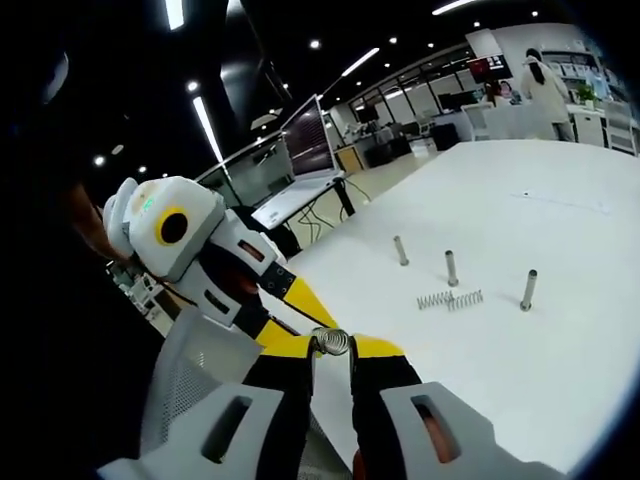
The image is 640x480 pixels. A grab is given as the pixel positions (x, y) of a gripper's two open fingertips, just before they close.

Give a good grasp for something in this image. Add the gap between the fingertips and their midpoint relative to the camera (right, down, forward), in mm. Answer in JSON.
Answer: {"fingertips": [[433, 275], [467, 264]], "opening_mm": 53, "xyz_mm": [171, 35, 258]}

